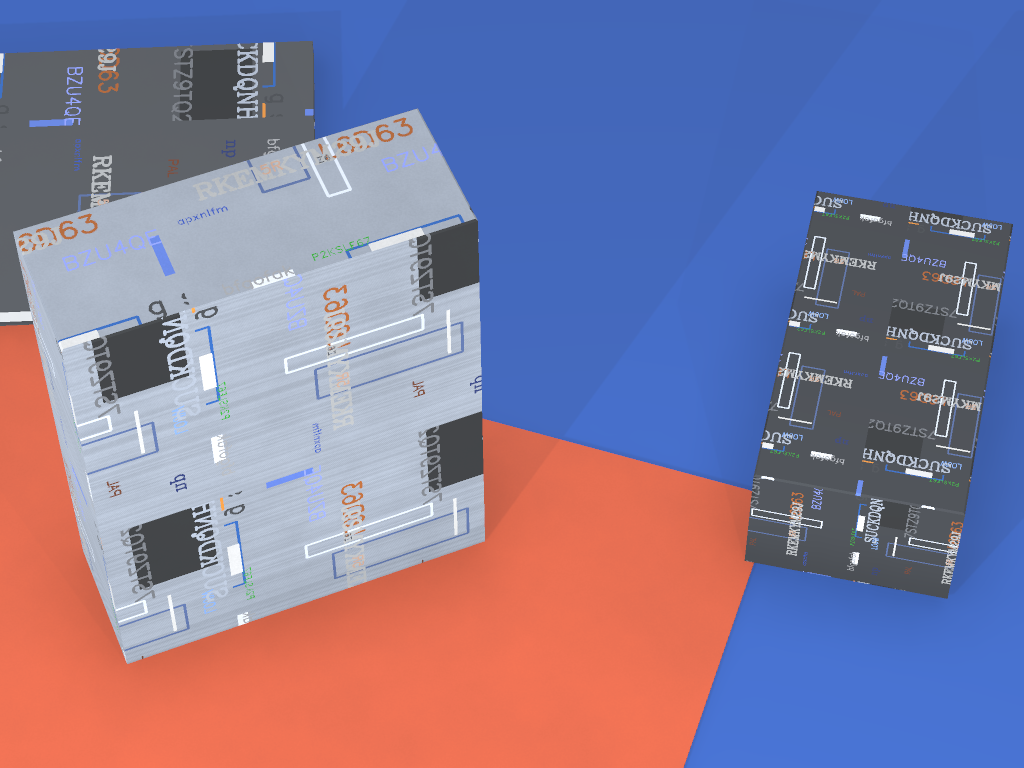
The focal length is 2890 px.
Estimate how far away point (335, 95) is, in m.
1.448
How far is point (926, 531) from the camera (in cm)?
122.6
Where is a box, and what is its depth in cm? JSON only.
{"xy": [879, 395], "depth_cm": 124.9}
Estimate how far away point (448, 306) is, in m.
1.142
